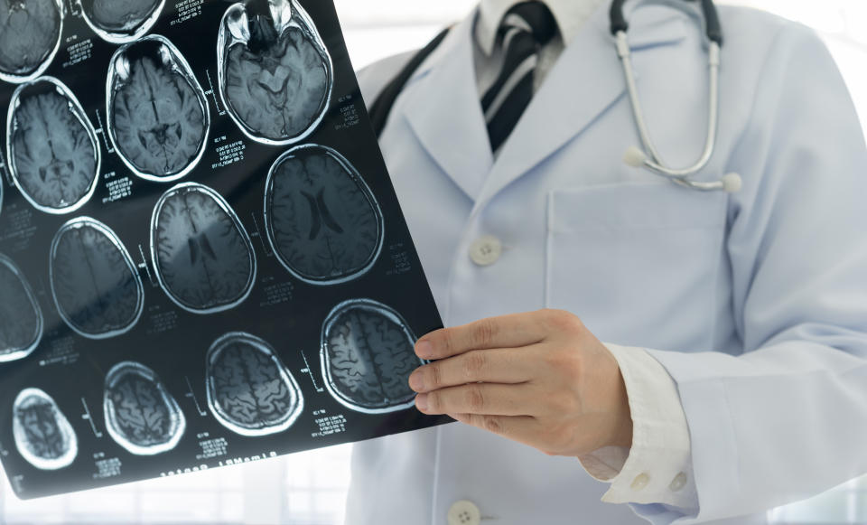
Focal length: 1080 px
distance from camera to the shirt cuff at (650,439):
24.8 in.
the lab coat lapel at (575,95) est. width:
2.9 in.
the shirt cuff at (650,439) width, estimated:
2.6 in.
object width the lab coat pocket at (636,261):
4.6 in.
camera depth of the lab coat pocket at (636,261):
29.7 in.
Euclidean the shirt cuff at (650,439)–the lab coat lapel at (575,95):
11.1 in.
